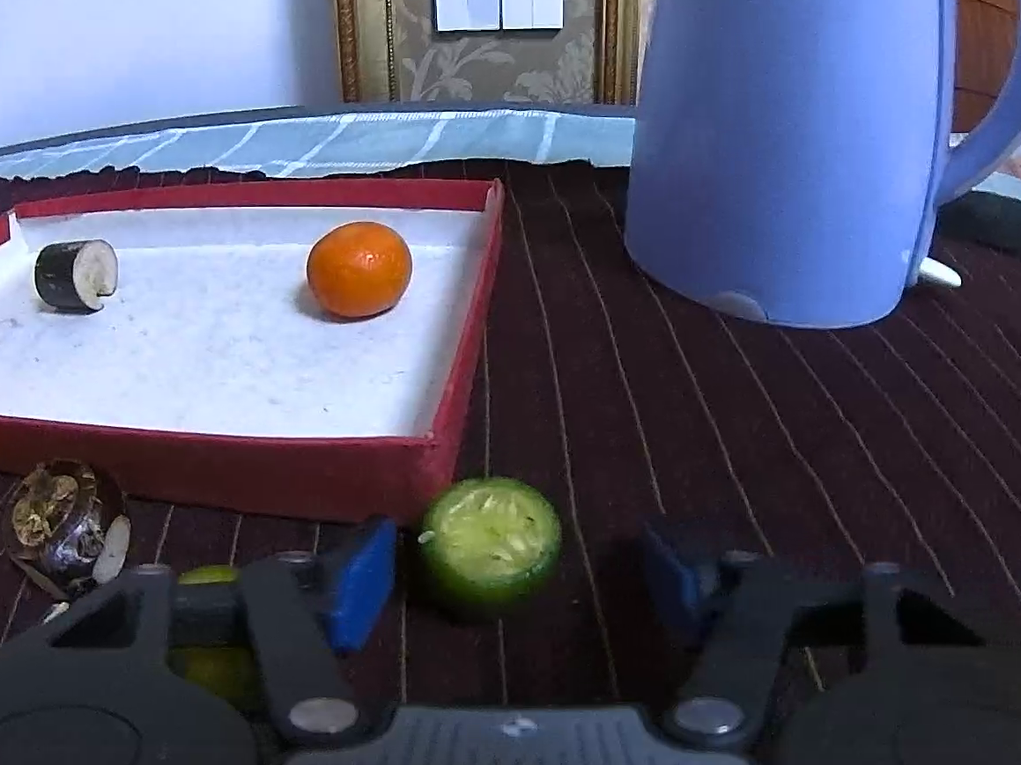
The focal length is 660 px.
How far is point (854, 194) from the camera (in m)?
0.234
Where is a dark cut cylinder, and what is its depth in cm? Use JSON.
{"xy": [76, 276], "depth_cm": 25.7}
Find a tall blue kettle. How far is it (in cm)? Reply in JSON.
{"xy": [794, 74], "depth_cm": 21.7}
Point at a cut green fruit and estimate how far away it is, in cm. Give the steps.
Pixel: (490, 558)
Opposite edges: (423, 563), (558, 518)
Size in the image = √((558 - 423)² + (563 - 518)²) = 142 px
True size ≈ 3.2 cm
Distance = focal length · true size / size in the image = 660 · 3.2 / 142 = 14.9 cm
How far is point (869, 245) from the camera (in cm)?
24.7
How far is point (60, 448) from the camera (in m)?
0.160
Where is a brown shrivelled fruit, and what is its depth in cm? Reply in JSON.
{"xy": [64, 523], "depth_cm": 14.3}
